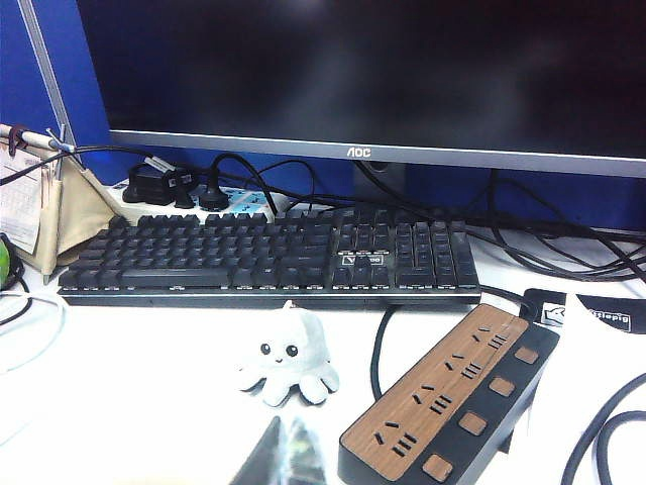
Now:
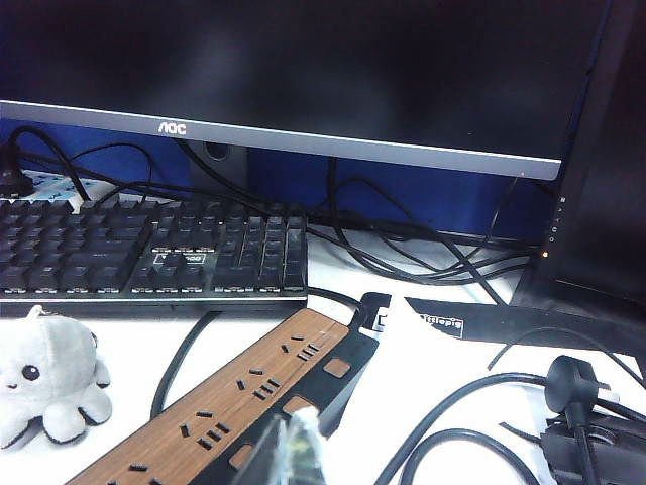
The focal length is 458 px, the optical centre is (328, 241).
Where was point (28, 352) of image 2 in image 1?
[290, 335]
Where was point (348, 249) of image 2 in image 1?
[505, 248]
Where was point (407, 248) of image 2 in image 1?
[559, 245]
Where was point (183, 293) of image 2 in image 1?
[373, 289]
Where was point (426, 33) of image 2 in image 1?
[599, 57]
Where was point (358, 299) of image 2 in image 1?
[522, 295]
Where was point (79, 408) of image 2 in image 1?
[321, 379]
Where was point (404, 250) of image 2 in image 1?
[559, 248]
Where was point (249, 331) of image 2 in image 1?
[434, 323]
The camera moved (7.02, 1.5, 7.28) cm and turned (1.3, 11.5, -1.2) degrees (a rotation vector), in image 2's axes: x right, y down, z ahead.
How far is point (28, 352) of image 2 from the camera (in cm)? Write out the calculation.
Same point in image 1: (290, 335)
Lens distortion: small
Corrected for the turn = (290, 335) rotated by (-1.3, -11.5, 1.2) degrees = (192, 348)
Disparity in x = 192 − 28 = 164 px
Pixels from centre = 192 − 328 = -136 px
Depth = (focal length × move right − pixels from centre × move ahead) / disparity = (458 × 7.02 − (-136) × 7.28) / 164 = (3215.16 − (-990.08)) / 164 = 4205.24 / 164 = 25.6 cm
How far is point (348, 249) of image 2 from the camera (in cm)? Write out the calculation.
Same point in image 1: (505, 248)
Lens distortion: small
Corrected for the turn = (505, 248) rotated by (-1.3, -11.5, 1.2) degrees = (406, 260)
Disparity in x = 406 − 348 = 58 px
Pixels from centre = 406 − 328 = 78 px
Depth = (focal length × move right − pixels from centre × move ahead) / disparity = (458 × 7.02 − 78 × 7.28) / 58 = (3215.16 − 567.84) / 58 = 2647.32 / 58 = 45.6 cm
